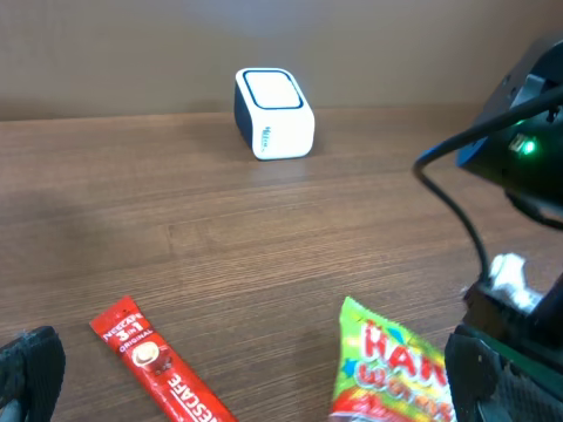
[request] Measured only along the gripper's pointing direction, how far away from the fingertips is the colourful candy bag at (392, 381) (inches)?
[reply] 4 in.
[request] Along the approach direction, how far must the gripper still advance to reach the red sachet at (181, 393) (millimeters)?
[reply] 93 mm.
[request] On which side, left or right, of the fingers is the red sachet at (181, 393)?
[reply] Left.
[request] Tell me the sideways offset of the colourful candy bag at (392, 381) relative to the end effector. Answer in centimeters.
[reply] 9 cm right.
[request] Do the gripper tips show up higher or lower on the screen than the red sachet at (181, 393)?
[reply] Higher.
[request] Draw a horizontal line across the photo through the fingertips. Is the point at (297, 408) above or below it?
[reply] Below.
